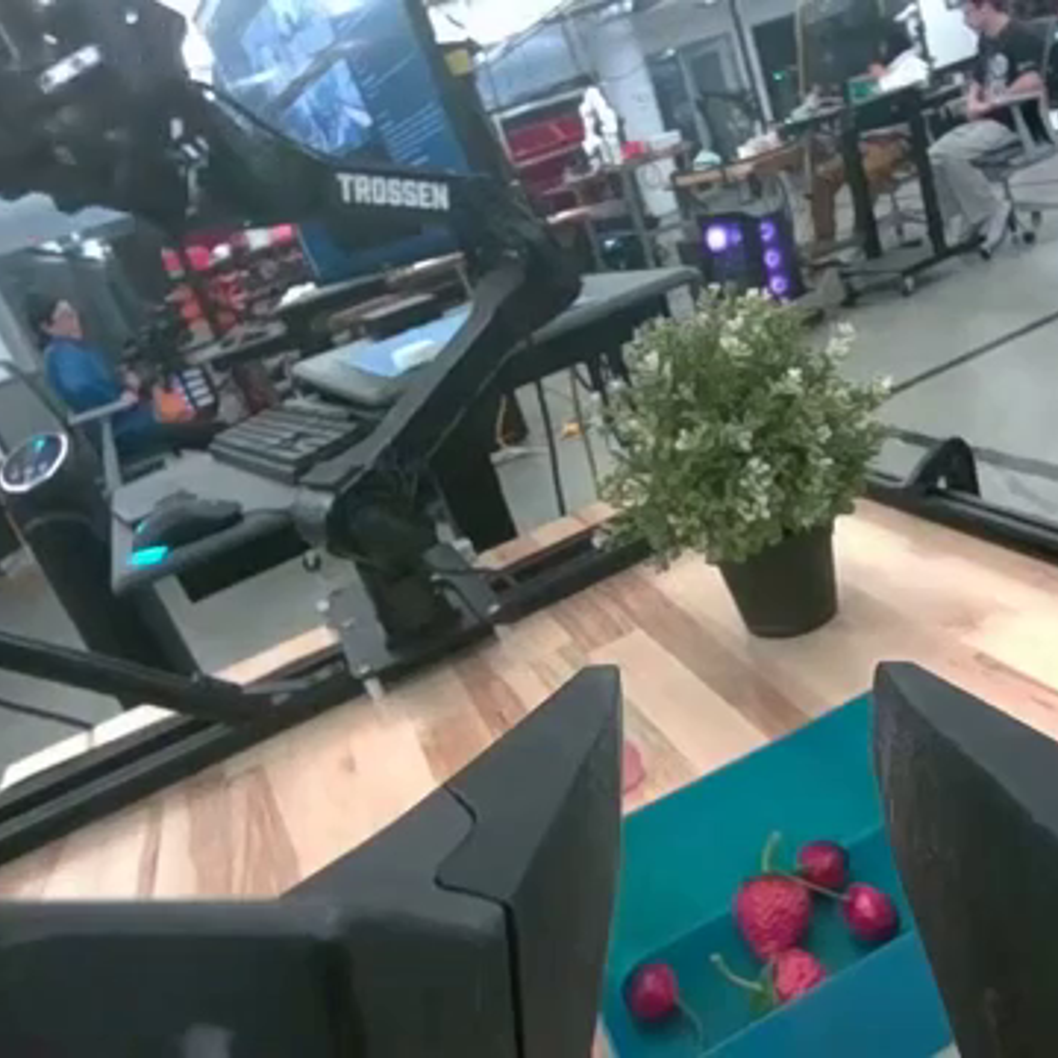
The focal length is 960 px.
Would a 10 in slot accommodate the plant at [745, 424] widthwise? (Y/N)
Y.
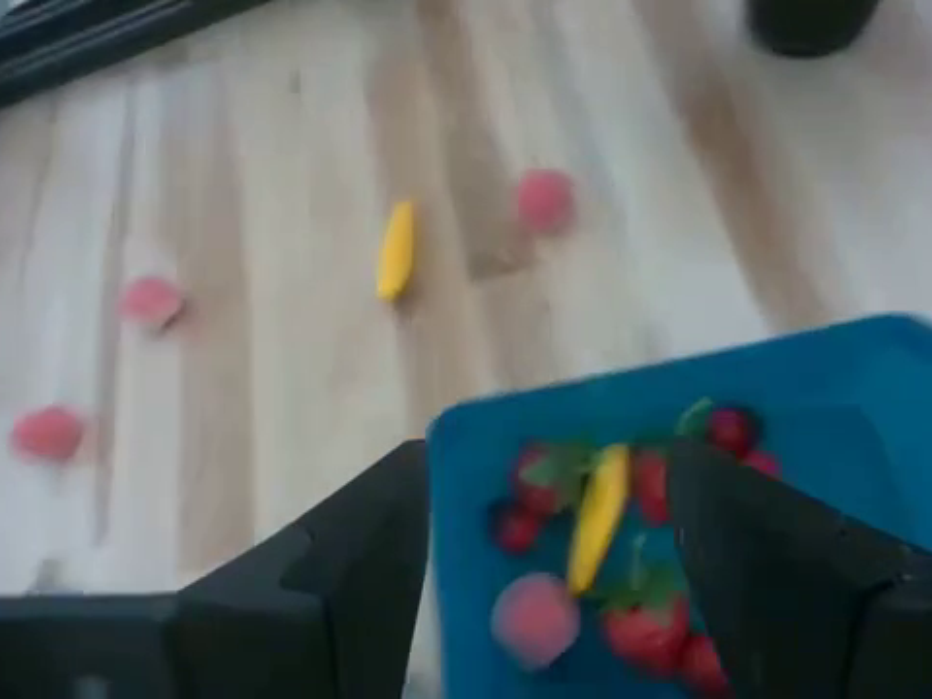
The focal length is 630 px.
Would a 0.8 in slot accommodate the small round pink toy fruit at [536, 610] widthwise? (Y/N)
N.
